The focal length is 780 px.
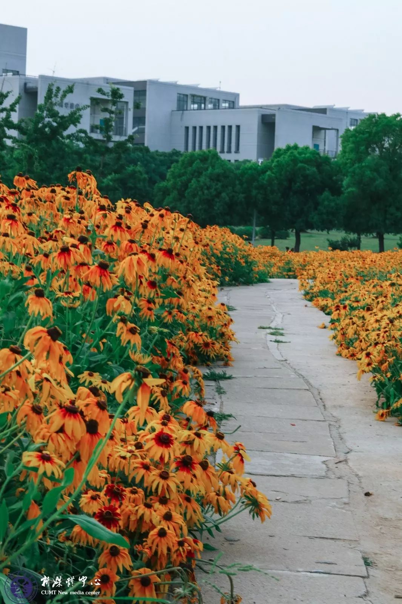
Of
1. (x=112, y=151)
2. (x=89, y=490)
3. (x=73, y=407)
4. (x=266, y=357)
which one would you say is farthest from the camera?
(x=112, y=151)

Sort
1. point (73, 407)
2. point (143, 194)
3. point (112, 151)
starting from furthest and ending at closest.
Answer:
point (143, 194), point (112, 151), point (73, 407)

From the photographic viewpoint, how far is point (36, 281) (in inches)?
158

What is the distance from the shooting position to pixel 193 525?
2725 millimetres

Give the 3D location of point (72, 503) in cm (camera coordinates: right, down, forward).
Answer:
(-37, 58, 224)

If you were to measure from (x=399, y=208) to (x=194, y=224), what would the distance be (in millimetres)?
30466

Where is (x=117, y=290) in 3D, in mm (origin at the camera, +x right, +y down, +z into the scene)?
(-435, -60, 4059)

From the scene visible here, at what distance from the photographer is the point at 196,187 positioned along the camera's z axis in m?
43.2

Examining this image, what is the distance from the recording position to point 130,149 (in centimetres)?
3266

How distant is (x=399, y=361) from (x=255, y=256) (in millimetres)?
12233

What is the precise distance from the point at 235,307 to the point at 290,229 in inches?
1160

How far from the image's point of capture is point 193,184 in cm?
4338

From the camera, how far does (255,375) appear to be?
5.97m

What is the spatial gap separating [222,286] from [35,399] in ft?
38.0

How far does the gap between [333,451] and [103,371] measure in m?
1.40

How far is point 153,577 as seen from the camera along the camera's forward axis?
2121mm

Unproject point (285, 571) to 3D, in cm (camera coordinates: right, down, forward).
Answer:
(29, 93, 267)

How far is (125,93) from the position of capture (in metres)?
65.8

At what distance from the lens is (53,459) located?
5.87 feet

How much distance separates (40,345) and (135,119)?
72.8 metres

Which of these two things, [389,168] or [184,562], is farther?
[389,168]

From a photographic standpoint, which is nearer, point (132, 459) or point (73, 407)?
point (73, 407)

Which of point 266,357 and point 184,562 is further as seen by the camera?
point 266,357
